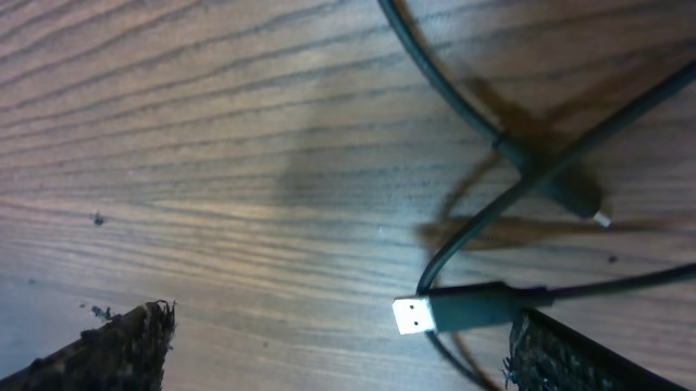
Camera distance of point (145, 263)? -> Approximately 20.5 cm.
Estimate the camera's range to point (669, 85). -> Approximately 8.8 cm.
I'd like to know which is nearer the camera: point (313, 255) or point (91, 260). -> Point (313, 255).
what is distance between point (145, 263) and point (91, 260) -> Approximately 4.8 cm.
